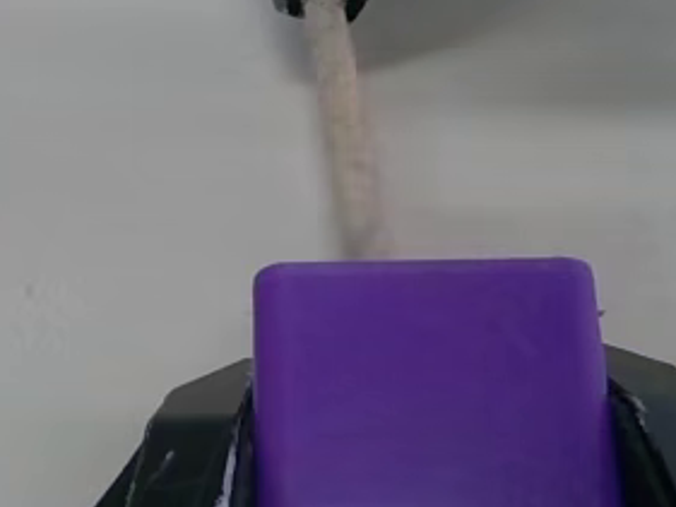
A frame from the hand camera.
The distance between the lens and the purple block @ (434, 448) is 7.3 cm.
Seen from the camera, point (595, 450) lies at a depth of 7.3 cm.
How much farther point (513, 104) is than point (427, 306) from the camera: 4.4 cm.
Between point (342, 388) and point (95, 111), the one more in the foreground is point (342, 388).
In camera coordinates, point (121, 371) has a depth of 10.5 cm.
